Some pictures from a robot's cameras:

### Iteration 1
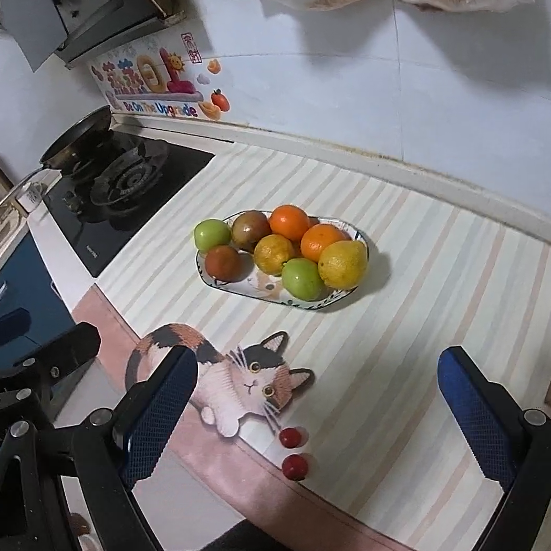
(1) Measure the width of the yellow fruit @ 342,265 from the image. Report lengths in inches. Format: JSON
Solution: {"result_in": 2.5}

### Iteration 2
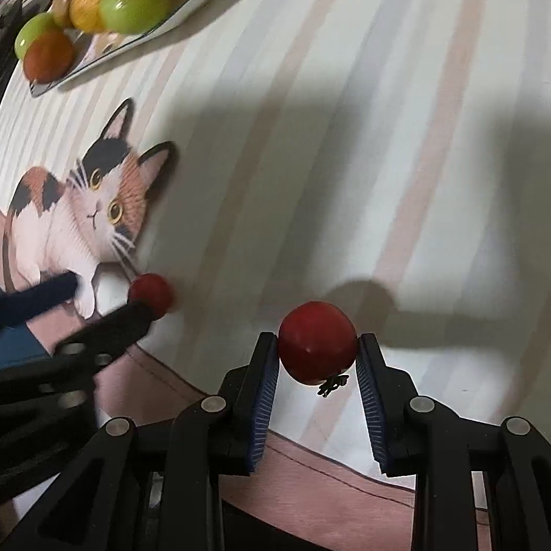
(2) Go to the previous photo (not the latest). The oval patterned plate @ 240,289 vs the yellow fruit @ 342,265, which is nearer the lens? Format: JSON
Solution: {"result": "yellow fruit"}
